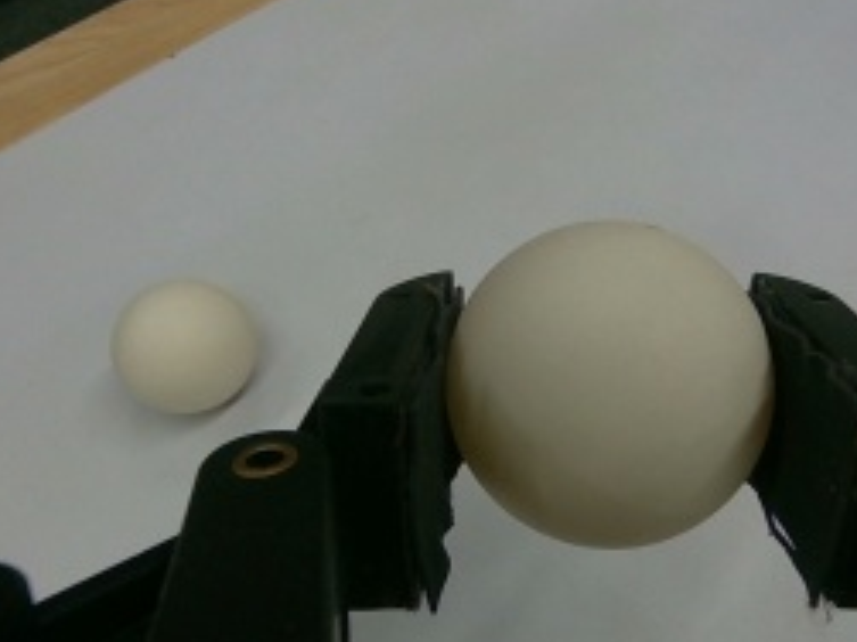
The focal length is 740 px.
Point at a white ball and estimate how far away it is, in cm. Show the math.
Pixel: (182, 343)
Opposite edges: (186, 281), (186, 411)
Span in the image = 411 − 281 = 130 px
Physical span ≈ 3.7 cm
Depth = focal length × physical span / span in the image = 740 × 3.7 / 130 = 21.1 cm
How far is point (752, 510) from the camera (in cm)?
20.8
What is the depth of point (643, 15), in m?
0.34
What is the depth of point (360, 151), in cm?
29.6
